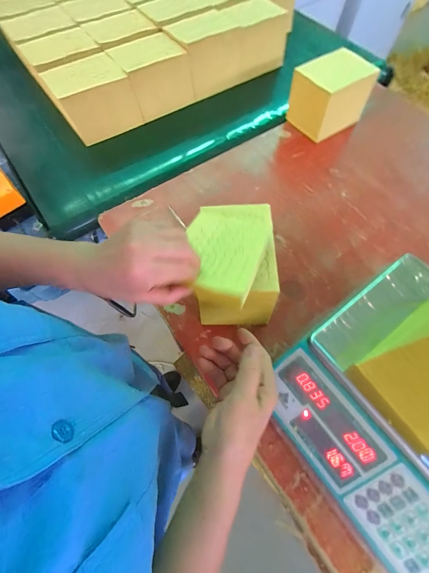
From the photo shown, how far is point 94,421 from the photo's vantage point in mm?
210

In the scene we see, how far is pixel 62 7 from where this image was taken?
688 millimetres

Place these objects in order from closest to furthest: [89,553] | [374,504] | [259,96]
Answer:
[89,553] < [374,504] < [259,96]

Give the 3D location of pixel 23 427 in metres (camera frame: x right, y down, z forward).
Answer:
(-0.124, 0.091, 0.167)

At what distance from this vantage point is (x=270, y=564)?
1.031 metres

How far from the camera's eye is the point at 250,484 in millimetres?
1123

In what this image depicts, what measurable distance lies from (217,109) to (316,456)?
840mm

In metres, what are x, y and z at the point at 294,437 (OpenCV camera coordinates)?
(0.108, 0.205, 0.350)

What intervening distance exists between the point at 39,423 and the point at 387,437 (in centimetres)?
36.4

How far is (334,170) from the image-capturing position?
61.8cm

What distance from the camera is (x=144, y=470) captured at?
235mm

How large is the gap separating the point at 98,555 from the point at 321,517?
30.6cm

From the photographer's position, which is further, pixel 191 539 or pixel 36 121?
pixel 36 121

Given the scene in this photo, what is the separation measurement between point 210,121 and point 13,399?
2.632 ft

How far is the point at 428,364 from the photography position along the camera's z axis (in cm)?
25.4

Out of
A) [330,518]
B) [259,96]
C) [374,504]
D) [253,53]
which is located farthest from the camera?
[259,96]

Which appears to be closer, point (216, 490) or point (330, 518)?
point (216, 490)

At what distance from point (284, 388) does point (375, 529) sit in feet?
0.593

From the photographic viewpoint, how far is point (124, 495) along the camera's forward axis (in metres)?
0.204

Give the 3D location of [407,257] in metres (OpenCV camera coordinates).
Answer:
(0.298, -0.045, 0.398)

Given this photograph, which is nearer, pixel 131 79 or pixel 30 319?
pixel 30 319

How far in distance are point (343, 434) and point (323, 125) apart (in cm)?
65.4

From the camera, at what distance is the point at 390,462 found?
30.5cm
